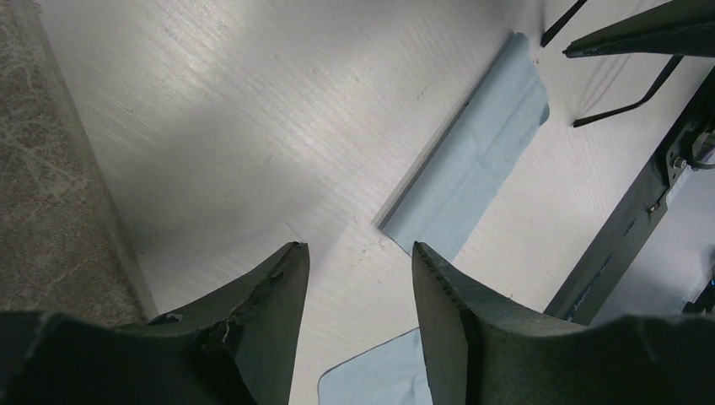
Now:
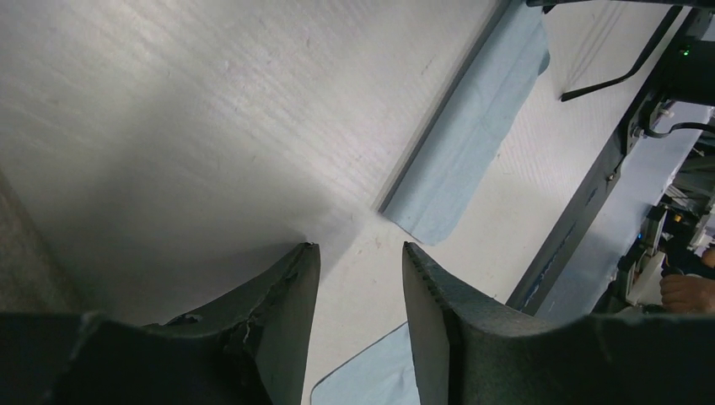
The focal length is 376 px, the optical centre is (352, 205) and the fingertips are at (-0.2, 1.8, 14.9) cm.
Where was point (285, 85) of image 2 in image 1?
[295, 104]
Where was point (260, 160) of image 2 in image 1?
[273, 162]
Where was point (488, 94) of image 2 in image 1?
[485, 137]
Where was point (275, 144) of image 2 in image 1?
[286, 149]
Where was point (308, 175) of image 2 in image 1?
[313, 179]
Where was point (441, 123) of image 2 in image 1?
[438, 155]
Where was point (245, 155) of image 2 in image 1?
[261, 156]
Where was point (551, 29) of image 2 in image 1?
[551, 77]
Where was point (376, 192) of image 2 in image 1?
[376, 208]
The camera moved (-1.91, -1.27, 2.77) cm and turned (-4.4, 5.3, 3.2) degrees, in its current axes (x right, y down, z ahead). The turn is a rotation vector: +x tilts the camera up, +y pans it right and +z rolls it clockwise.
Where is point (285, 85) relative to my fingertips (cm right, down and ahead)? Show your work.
Match in image 1: (295, 104)
Lens distortion: small
Without the rotation = (295, 104) rotated by (4.4, -5.3, -3.2) degrees = (250, 75)
Parallax in x = 250 - 285 = -35 px
Pixels from centre = 250 - 352 = -102 px
Depth = (focal length · move right - pixels from centre · move ahead) / parallax = (376 · (-1.91) - (-102) · 2.77) / (-35) = (-718.16 - (-282.54)) / (-35) = -435.62 / (-35) = 12.4 cm
Right of the camera = (x - centre x) · depth / focal length = (285 - 352) · 12.4 / 376 = -2.2 cm
Down from the camera = (y - centre y) · depth / focal length = (85 - 205) · 12.4 / 376 = -4.0 cm
Offset = (right, down, depth) - fingertips = (-2.2, -4.0, 12.4) - (-0.2, 1.8, 14.9) = (-2.0, -5.8, -2.5) cm
Between the fingers? no
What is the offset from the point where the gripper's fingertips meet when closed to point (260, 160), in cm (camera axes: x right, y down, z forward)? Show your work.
Match in image 1: (273, 162)
Lens distortion: small
Without the rotation = (273, 162) rotated by (4.4, -5.3, -3.2) degrees = (231, 137)
Parallax in x = 231 - 260 = -29 px
Pixels from centre = 231 - 352 = -121 px
Depth = (focal length · move right - pixels from centre · move ahead) / parallax = (376 · (-1.91) - (-121) · 2.77) / (-29) = (-718.16 - (-335.17)) / (-29) = -382.99 / (-29) = 13.2 cm
Right of the camera = (x - centre x) · depth / focal length = (260 - 352) · 13.2 / 376 = -3.2 cm
Down from the camera = (y - centre y) · depth / focal length = (160 - 205) · 13.2 / 376 = -1.6 cm
Offset = (right, down, depth) - fingertips = (-3.2, -1.6, 13.2) - (-0.2, 1.8, 14.9) = (-3.0, -3.4, -1.7) cm
Between the fingers? no
